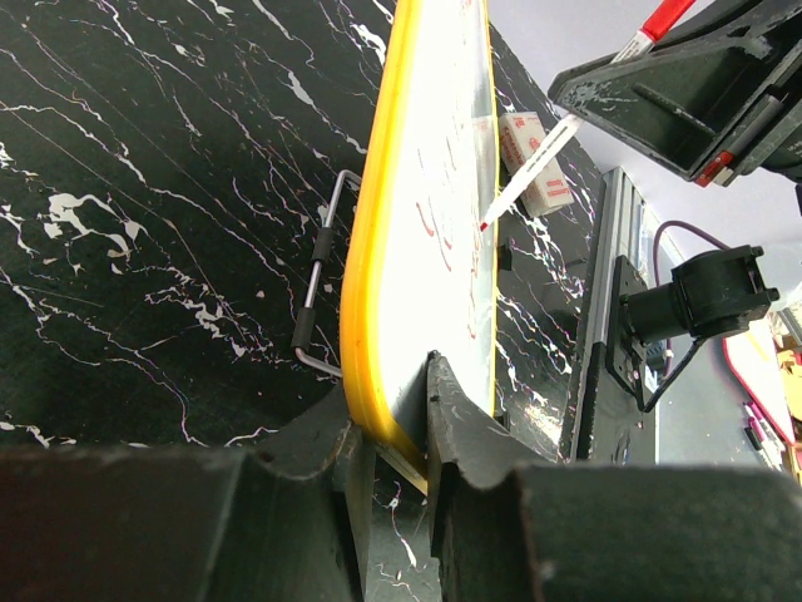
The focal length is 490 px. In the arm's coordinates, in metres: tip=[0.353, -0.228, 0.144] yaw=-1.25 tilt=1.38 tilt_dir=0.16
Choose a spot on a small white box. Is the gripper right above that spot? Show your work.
Small white box: at (521, 132)
Spot straight below the gripper: (224, 435)
Error right in the image ≈ 0.255 m
Error up in the image ≈ 0.352 m
Image right, in the arm's axes = (cos(yaw), sin(yaw)) = (cos(-1.25), sin(-1.25)) = (0.315, -0.949)
Image up, in the arm's axes = (-sin(yaw), cos(yaw)) = (0.949, 0.315)
Move = error right × image right + error up × image up = 0.255 × (0.315, -0.949) + 0.352 × (0.949, 0.315) = (0.414, -0.131) m
Goal = tip + move = (0.353, -0.228) + (0.414, -0.131) = (0.767, -0.359) m
Distance to move = √(0.414² + (-0.131)²) = 0.434 m
Lined up (within 0.02 m)? 0.434 ≥ 0.02, so no
